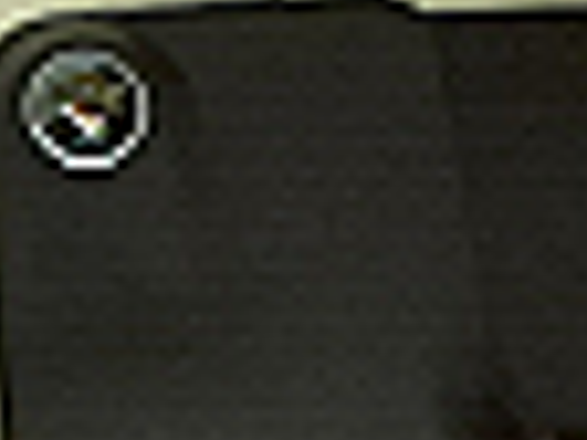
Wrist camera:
Tell me how far into the scene the spot at pixel (193, 57) sits, measured from the camera.
Answer: I'd estimate 467 millimeters.
How far from the camera would you say the spot at pixel (183, 424) is?
Answer: About 417 millimeters.
Please report the distance between the lens and the spot at pixel (466, 141).
Answer: About 509 millimeters from the camera.
Measure how far the spot at pixel (193, 57) and the spot at pixel (110, 204) are from each other.
Answer: About 83 millimeters apart.
Work out how far the spot at pixel (372, 78) is from the camera's viewpoint.
Answer: Estimated at 474 millimeters.
